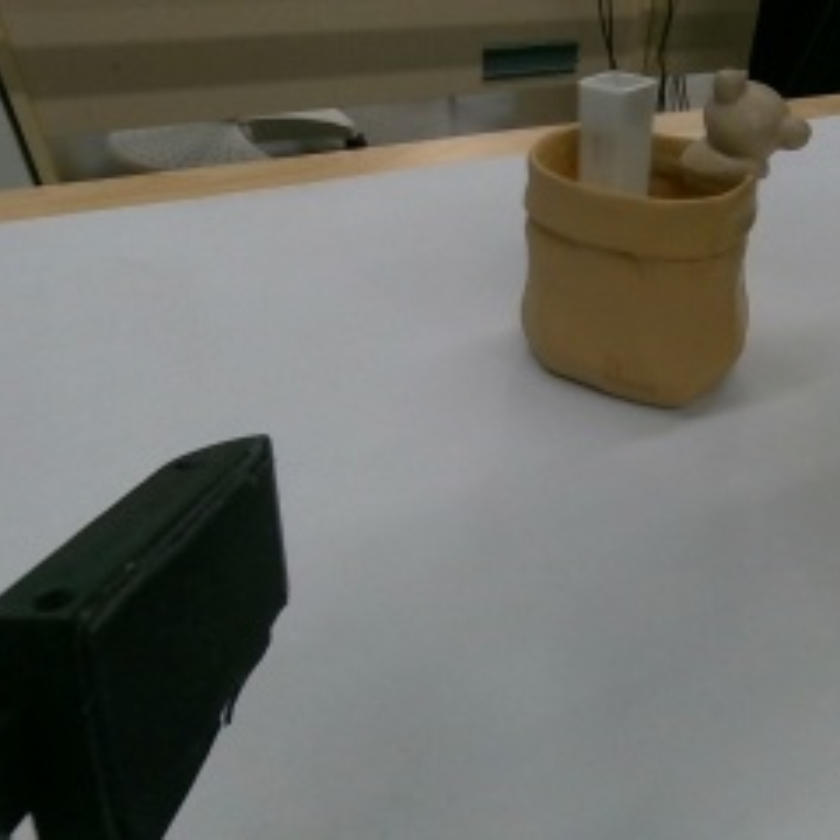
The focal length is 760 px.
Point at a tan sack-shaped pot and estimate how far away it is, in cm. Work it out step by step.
Location: (635, 288)
Opposite edges: (529, 262), (738, 276)
Size in the image = sqrt((738 - 529)^2 + (276 - 262)^2) = 209 px
Real size ≈ 7.1 cm
Depth = focal length * real size / size in the image = 760 * 7.1 / 209 = 25.8 cm
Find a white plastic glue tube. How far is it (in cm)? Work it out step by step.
Location: (617, 96)
Opposite edges: (583, 128), (649, 134)
Size in the image = sqrt((649 - 583)^2 + (134 - 128)^2) = 66 px
Real size ≈ 2.2 cm
Depth = focal length * real size / size in the image = 760 * 2.2 / 66 = 25.3 cm
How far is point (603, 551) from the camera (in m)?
0.220
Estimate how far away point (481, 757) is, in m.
0.170
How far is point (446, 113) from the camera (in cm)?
211.2
